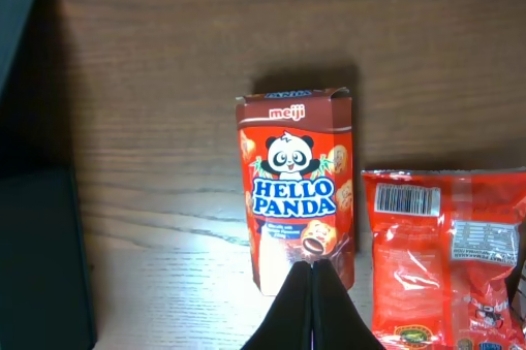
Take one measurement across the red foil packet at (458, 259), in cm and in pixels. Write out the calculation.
Actual span ≈ 9.5 cm
Edges: (372, 259), (517, 259)
Apparent span = 517 − 372 = 145 px
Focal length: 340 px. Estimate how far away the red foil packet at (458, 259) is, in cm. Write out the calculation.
Depth = focal length × actual span / apparent span = 340 × 9.5 / 145 = 22.3 cm
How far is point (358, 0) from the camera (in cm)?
23.8
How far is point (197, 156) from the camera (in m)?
0.275
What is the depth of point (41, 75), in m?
0.282
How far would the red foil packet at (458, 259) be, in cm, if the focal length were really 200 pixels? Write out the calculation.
Depth = focal length × actual span / apparent span = 200 × 9.5 / 145 = 13.1 cm
